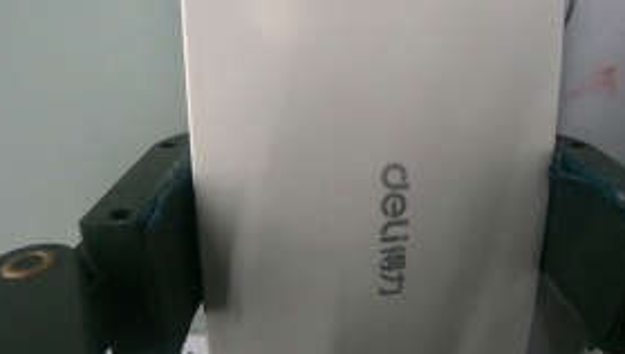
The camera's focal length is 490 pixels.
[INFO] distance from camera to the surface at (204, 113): 8.6 cm
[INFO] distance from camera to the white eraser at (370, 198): 8.8 cm
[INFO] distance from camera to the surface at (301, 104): 8.5 cm
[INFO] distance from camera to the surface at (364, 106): 8.5 cm
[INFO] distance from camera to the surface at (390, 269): 9.1 cm
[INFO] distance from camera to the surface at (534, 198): 9.0 cm
